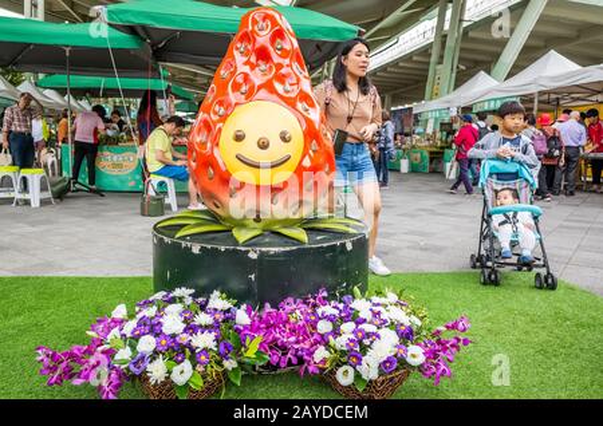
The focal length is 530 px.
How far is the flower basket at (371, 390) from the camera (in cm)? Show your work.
Endpoints: (323, 379), (409, 374)
Physical size ≈ 35.9 cm
Size in pixels = √((409 - 323)² + (379 - 374)²) = 86 px
Depth = focal length · physical size / size in pixels = 530 · 35.9 / 86 = 221.2 cm
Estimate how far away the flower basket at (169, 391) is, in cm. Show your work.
Endpoints: (142, 389), (225, 385)
Physical size ≈ 33.6 cm
Size in pixels = √((225 - 142)² + (389 - 385)²) = 83 px
Depth = focal length · physical size / size in pixels = 530 · 33.6 / 83 = 214.6 cm
